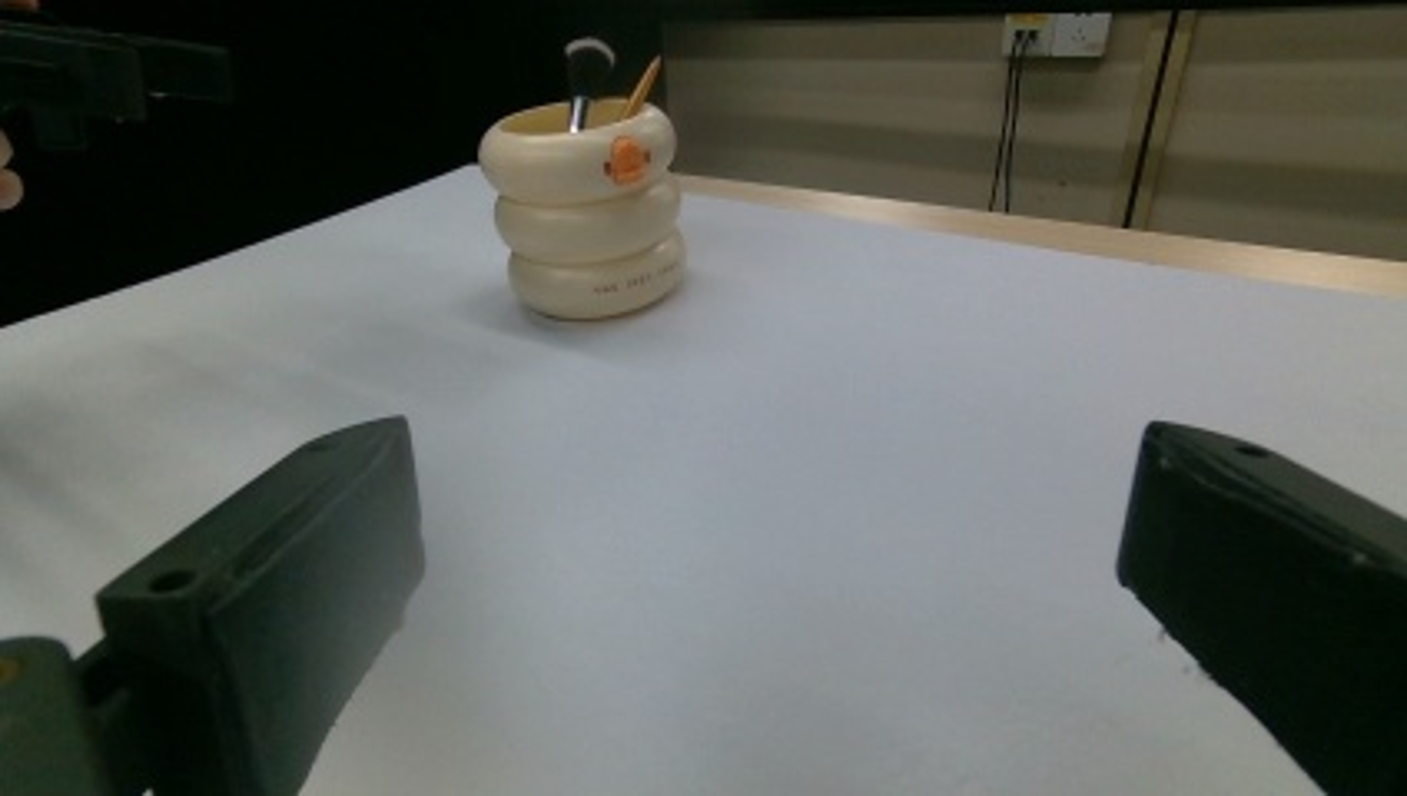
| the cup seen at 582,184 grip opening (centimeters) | 9 |
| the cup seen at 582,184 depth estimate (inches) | 14 |
